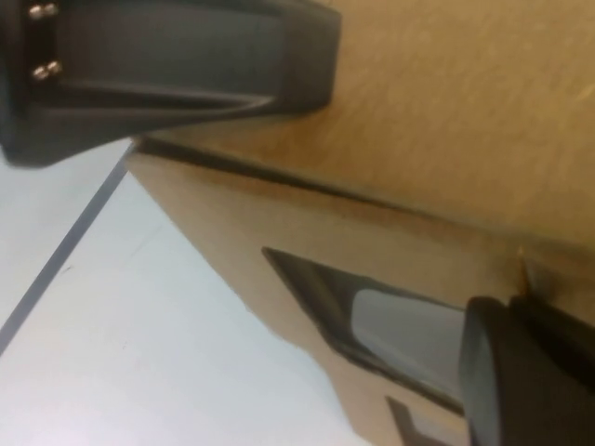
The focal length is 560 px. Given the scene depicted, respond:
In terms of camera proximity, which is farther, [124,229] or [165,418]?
[124,229]

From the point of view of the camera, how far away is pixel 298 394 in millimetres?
433

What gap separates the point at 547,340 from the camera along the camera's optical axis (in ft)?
0.298

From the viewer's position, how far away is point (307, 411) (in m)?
0.422

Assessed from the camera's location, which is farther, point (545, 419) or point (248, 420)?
point (248, 420)

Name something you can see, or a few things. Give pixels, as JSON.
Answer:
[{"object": "window", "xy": [400, 321]}]

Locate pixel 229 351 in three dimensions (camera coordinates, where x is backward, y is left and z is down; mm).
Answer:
(-487, 53, 106)

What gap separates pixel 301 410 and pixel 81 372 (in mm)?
242

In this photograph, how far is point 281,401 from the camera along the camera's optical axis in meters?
0.435

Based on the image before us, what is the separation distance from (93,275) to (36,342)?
8.9 cm

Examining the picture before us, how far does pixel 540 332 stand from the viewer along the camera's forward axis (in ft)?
0.307

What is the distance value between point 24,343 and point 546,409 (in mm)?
632

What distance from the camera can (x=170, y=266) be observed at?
586mm

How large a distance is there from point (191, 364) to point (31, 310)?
243 mm

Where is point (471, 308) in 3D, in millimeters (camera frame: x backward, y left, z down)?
(-111, -36, 16)

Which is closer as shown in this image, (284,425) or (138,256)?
(284,425)

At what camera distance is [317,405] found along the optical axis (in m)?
0.421

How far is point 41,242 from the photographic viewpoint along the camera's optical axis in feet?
2.203
